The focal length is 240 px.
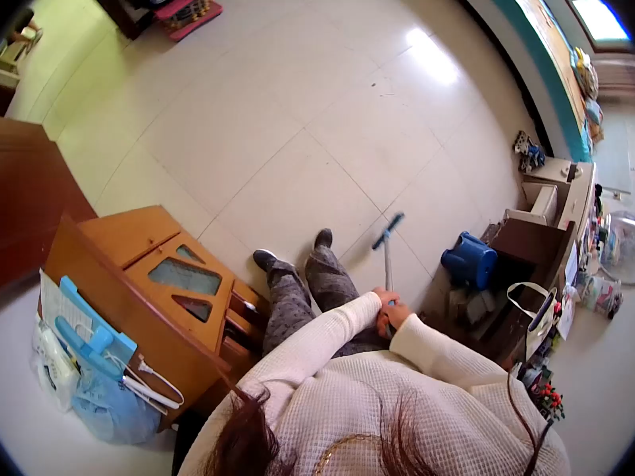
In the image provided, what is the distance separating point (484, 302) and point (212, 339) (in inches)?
63.16

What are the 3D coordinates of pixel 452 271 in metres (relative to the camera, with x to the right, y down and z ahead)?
(0.859, 0.211, 1.368)

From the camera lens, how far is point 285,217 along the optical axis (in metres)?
1.15

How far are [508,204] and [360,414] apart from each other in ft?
7.02

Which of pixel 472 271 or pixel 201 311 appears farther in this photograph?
pixel 472 271

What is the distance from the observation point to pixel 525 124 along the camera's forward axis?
1.57m

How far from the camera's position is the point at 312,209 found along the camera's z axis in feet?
3.84

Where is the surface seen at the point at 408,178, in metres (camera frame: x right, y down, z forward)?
(0.502, -0.332, 1.261)

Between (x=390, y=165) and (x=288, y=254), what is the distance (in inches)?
27.87

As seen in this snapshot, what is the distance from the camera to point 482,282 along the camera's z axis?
1265mm

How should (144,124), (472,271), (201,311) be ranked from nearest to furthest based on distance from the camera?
(201,311) → (144,124) → (472,271)

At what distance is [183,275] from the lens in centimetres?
72.8

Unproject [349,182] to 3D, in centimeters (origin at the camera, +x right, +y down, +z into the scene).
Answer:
(15.7, -27.5, 118.0)

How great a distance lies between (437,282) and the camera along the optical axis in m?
1.50

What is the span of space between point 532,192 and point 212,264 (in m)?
2.66

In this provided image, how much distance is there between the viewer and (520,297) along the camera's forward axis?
0.92 m

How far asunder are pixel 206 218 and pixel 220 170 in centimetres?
23.0

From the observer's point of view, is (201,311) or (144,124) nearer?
(201,311)

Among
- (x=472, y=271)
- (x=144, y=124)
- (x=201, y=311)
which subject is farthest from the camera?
(x=472, y=271)

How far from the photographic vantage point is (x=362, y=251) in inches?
49.40

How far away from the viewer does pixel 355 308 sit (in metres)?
0.43

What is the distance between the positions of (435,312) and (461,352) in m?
1.40
